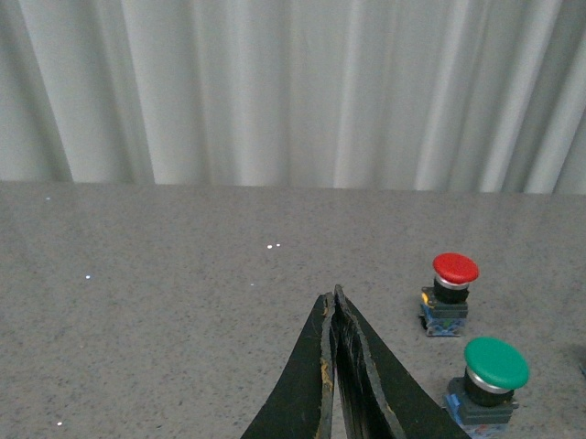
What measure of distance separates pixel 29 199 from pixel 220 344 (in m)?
0.485

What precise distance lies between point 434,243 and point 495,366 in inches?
11.07

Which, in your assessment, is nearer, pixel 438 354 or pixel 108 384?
pixel 108 384

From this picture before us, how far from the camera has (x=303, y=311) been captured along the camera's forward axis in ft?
1.236

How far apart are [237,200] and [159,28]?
280mm

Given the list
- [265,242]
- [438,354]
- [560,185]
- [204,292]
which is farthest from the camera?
[560,185]

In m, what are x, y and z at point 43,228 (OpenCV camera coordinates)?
(-0.360, 0.005, 0.523)

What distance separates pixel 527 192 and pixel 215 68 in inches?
22.67

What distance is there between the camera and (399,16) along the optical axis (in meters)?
0.525

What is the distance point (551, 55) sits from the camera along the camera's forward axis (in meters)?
0.535

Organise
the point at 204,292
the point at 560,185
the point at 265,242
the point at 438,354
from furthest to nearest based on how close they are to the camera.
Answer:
the point at 560,185 → the point at 265,242 → the point at 204,292 → the point at 438,354

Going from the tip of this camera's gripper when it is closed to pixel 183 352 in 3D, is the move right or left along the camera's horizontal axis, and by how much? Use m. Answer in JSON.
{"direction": "left", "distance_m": 0.107}

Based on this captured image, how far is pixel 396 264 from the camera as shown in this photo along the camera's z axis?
0.449 meters

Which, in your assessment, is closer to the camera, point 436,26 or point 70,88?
point 436,26

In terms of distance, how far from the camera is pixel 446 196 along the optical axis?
2.070 ft

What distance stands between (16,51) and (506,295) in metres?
0.786

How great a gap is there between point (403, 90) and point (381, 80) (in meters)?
0.040

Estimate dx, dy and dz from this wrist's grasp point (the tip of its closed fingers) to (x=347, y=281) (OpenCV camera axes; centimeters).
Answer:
(5.4, 4.3, 31.8)

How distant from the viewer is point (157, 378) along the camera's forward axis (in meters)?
0.304

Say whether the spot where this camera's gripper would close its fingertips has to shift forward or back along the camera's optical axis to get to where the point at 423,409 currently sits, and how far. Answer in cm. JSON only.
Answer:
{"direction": "back", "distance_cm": 4.0}

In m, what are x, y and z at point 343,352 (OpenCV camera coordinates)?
(0.011, 0.029, 0.081)

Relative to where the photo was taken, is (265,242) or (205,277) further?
(265,242)

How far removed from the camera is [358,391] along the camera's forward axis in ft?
0.236

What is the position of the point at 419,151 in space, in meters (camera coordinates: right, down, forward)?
(0.216, -0.125, 0.619)

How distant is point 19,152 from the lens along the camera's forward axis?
645 millimetres

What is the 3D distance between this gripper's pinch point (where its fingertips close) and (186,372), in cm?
25.3

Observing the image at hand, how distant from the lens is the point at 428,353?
1.078 ft
